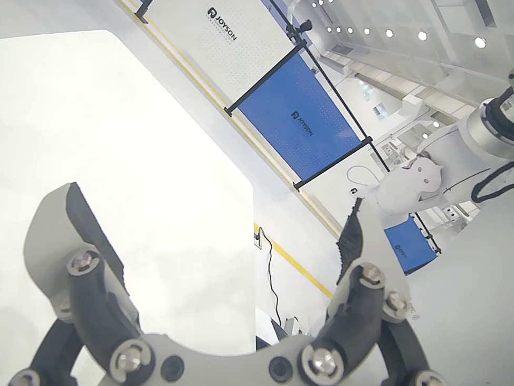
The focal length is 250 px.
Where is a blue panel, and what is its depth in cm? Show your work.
Position in the image: (277, 109)
Edge pixels: (267, 79), (329, 164)
Apparent size = sqrt((329 - 267)**2 + (164 - 79)**2) = 105 px
Real size ~ 136.0 cm
Depth = focal length * real size / apparent size = 250 * 136.0 / 105 = 323.8 cm
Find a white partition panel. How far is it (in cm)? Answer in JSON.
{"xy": [202, 3], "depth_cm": 253.5}
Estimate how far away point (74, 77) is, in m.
0.43
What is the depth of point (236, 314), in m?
0.43
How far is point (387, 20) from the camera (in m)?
5.48
